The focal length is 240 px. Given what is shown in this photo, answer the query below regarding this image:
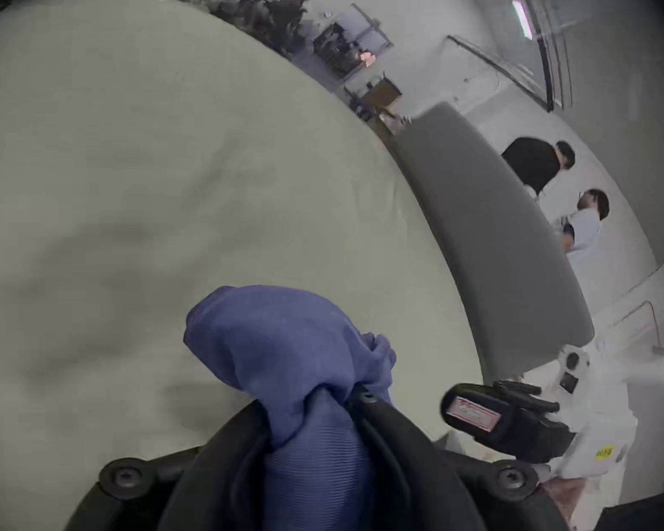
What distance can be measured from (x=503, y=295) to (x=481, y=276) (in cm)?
12.9

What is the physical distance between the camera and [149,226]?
178 millimetres

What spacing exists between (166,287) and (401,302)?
437 millimetres

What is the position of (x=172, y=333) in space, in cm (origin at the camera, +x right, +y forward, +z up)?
(-12.6, 15.9, -5.3)

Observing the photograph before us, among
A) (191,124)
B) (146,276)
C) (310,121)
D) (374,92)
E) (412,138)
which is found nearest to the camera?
(146,276)

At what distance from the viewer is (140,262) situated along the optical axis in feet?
0.52

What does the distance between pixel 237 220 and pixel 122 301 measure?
15.7 cm

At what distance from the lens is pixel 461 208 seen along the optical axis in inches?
40.52

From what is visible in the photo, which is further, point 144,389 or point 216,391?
point 216,391

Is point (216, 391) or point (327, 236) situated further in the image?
point (327, 236)

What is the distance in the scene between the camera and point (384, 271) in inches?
19.57

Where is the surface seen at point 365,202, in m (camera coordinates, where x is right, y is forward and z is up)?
(0.087, 0.604, 0.162)

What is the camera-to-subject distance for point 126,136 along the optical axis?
18.2cm

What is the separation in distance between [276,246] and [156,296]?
159 millimetres

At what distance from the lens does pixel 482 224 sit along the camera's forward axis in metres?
0.94

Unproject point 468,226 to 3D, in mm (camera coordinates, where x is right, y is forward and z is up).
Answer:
(625, 989, 185)

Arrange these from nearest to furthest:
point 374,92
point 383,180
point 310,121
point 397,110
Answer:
point 310,121 → point 383,180 → point 374,92 → point 397,110

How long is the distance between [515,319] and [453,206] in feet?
1.93

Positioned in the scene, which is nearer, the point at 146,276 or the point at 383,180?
the point at 146,276

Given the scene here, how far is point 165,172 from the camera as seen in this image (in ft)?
0.69

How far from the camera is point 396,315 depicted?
0.45 m

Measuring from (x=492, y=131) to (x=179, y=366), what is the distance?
27.874 ft

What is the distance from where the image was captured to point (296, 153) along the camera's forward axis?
0.45 m
